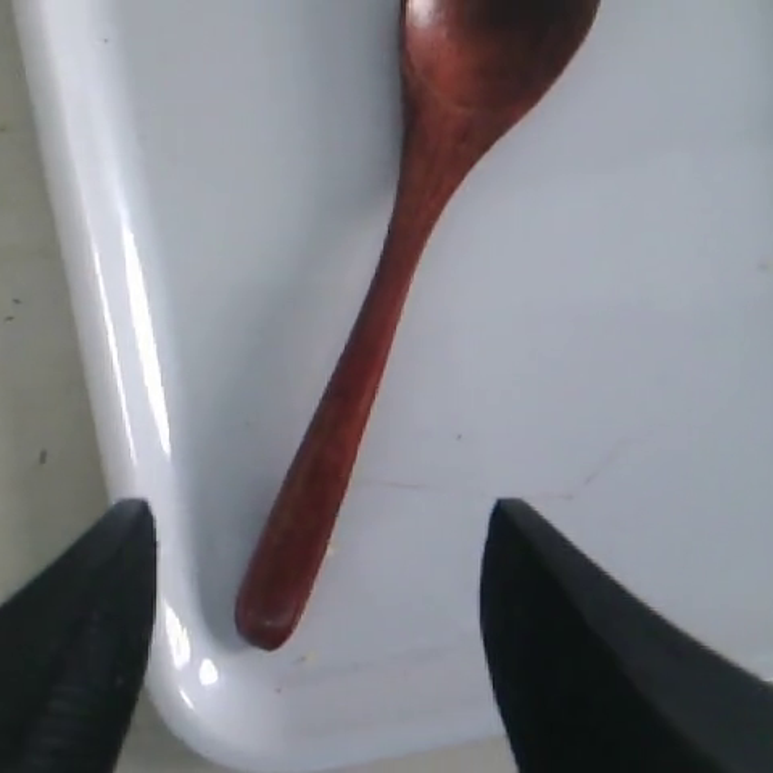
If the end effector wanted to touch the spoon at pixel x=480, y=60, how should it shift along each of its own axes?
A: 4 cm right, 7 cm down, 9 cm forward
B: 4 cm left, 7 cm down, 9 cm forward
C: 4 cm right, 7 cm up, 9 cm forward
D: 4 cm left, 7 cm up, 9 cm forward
C
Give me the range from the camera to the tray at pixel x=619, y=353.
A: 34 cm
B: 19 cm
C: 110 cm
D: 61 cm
B
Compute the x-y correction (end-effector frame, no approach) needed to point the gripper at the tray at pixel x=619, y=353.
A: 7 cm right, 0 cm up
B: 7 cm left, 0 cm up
A
